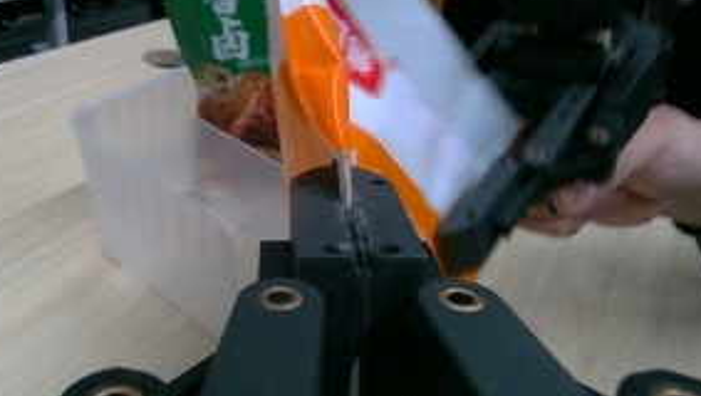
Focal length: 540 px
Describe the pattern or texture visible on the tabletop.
The tabletop has a pale wood-grain pattern.
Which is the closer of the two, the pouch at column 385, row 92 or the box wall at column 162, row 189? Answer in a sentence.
Checking the pouch at column 385, row 92 against the box wall at column 162, row 189, the one with less depth is the pouch.
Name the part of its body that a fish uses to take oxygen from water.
Its gills
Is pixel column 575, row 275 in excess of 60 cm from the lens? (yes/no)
no
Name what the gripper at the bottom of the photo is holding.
An orange and white packet
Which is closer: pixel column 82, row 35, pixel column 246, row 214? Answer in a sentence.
Of pixel column 82, row 35 and pixel column 246, row 214, the shallower in depth is pixel column 246, row 214.
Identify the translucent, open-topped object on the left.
It is a translucent plastic tub.
